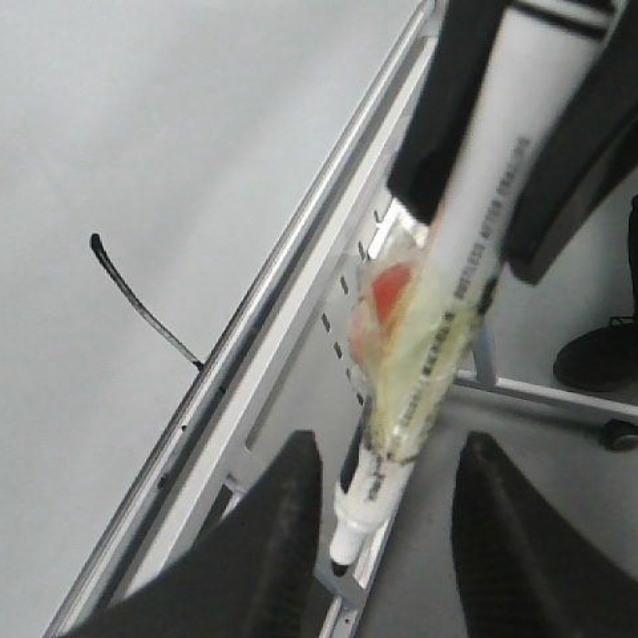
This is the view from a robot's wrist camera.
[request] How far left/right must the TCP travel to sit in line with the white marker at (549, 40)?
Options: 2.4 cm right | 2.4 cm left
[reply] 2.4 cm right
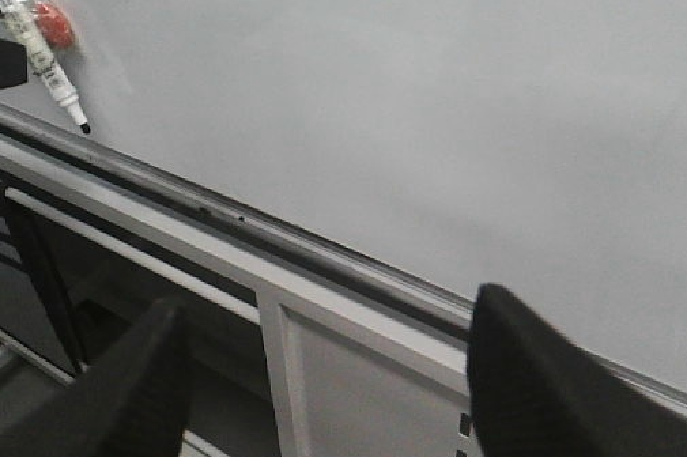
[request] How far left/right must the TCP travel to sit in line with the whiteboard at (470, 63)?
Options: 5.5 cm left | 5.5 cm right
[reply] 5.5 cm right
